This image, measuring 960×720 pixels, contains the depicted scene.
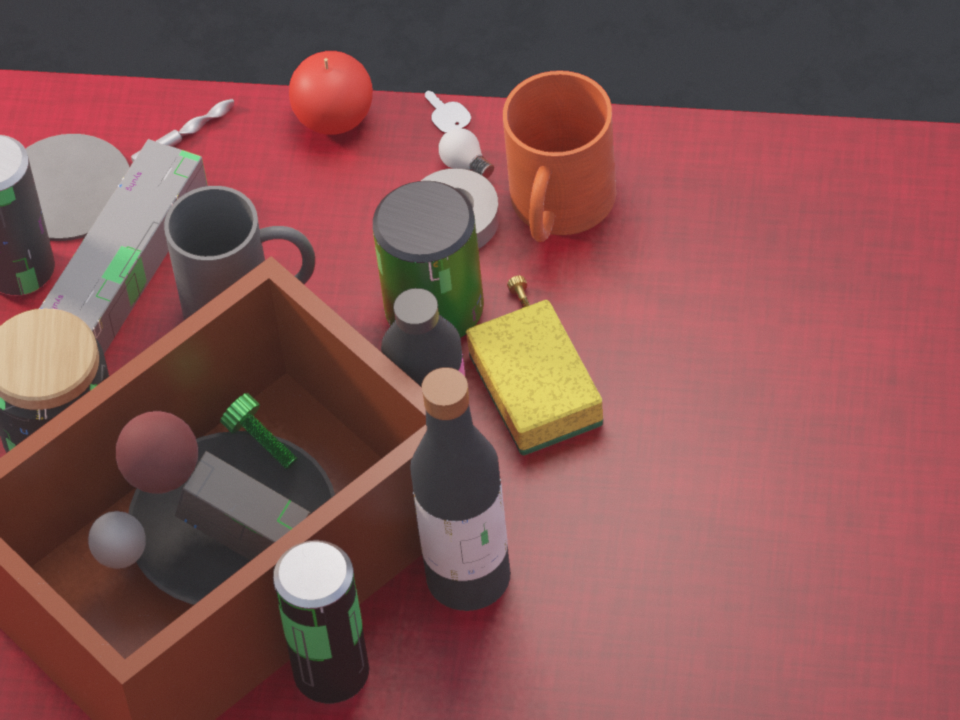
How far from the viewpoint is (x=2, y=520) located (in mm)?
2678

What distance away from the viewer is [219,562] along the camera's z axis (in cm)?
272.7

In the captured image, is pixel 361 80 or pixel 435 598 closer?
pixel 435 598

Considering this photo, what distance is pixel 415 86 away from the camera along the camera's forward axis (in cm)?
411.1

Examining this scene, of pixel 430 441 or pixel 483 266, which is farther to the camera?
pixel 483 266

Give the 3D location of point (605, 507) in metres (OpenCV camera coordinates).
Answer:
(0.089, 0.105, 2.742)

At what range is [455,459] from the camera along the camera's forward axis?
256.6 centimetres

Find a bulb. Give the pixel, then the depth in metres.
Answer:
(464, 152), 2.905 metres

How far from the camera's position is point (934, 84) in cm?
406.6

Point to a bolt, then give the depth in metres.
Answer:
[518, 289], 2.846 metres

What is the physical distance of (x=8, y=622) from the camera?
2686 millimetres

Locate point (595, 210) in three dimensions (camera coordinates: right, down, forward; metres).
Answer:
(0.086, -0.112, 2.875)

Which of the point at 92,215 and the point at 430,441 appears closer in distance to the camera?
the point at 430,441

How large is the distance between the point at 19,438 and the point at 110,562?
13.1 cm

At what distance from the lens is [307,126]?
2.937 m

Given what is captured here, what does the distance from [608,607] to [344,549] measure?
0.637 ft

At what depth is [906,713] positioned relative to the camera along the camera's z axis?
262.8 cm

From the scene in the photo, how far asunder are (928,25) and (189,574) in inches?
64.28

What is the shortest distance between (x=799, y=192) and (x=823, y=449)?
234 millimetres
